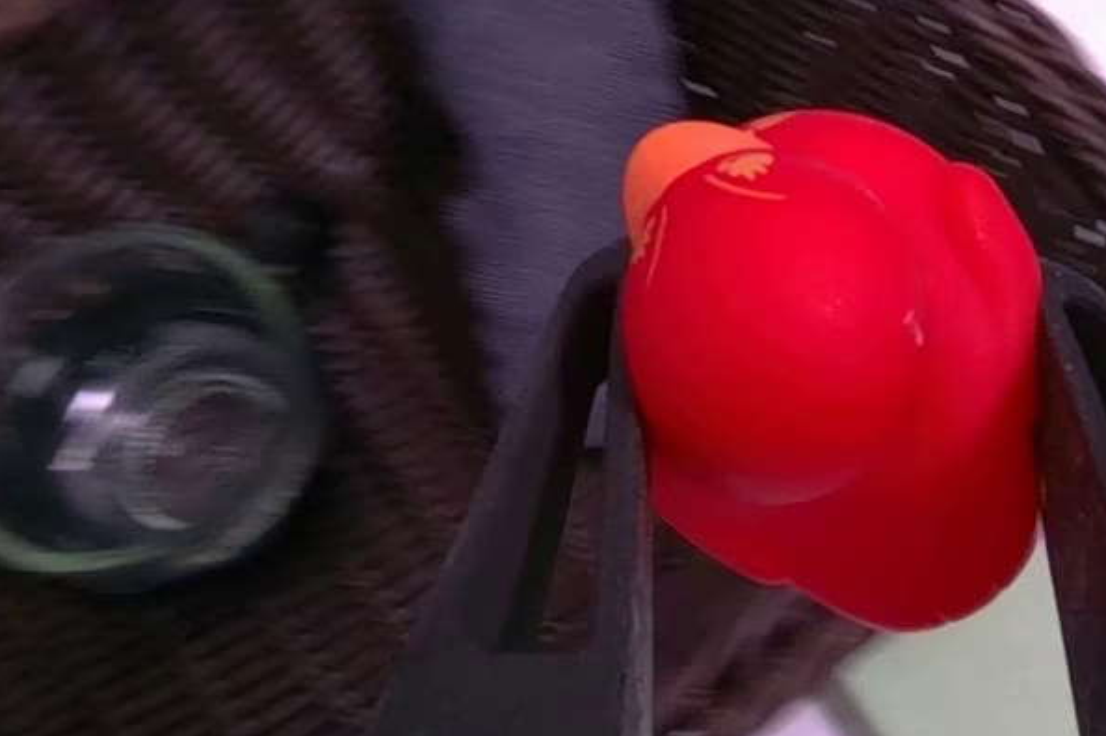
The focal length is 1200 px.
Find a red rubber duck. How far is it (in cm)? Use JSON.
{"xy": [831, 372], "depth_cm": 9.7}
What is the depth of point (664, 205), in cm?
10.5
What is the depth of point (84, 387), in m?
0.27
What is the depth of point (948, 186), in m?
0.11
